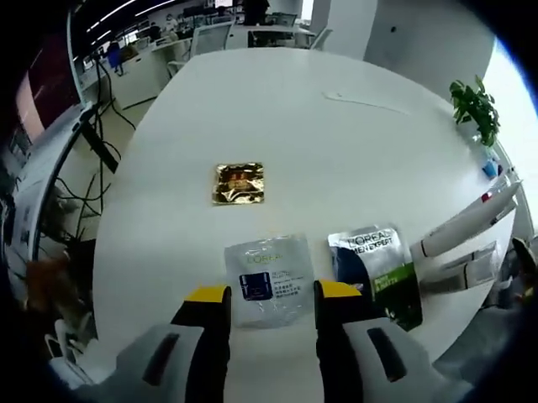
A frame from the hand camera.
measured depth of the gold foil sachet near (238,180): 22.4 centimeters
the gold foil sachet near (238,180) width across: 6.2 centimeters
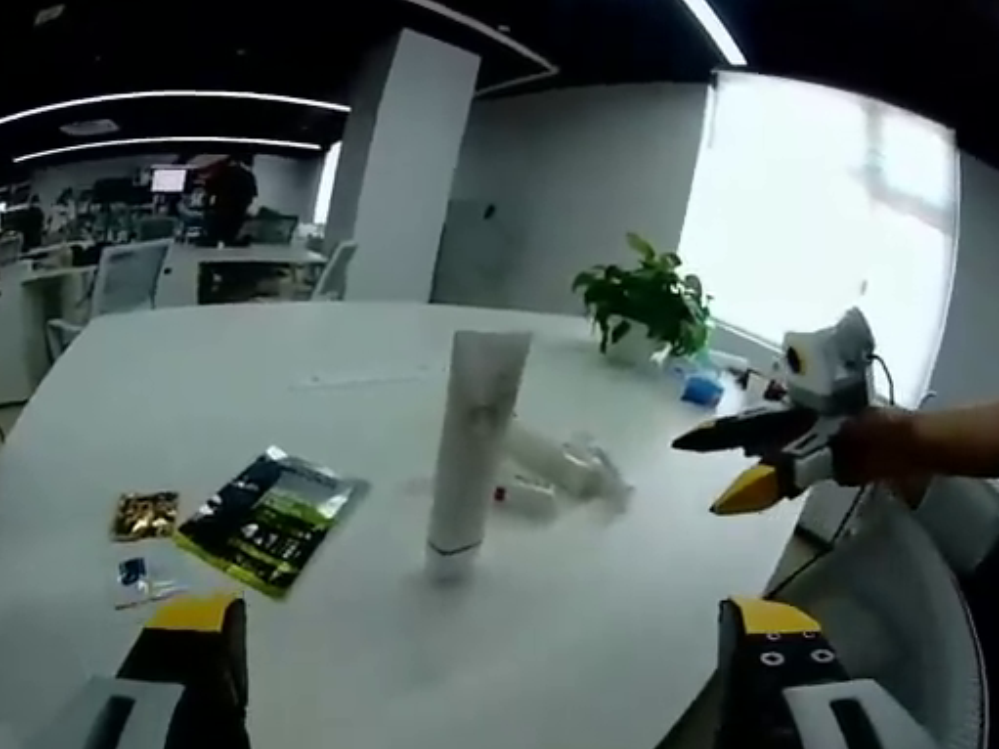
measured depth of the white squeeze tube near (487,360): 23.1 centimeters
the white squeeze tube near (487,360) width across: 3.9 centimeters
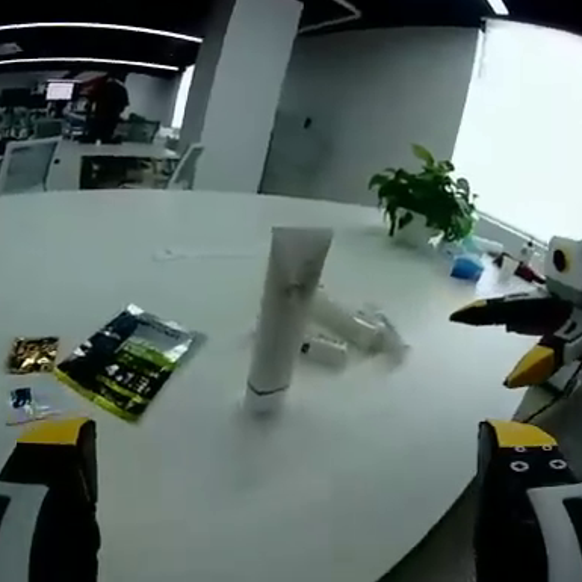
measured depth of the potted plant near (425,204): 98.2 centimeters
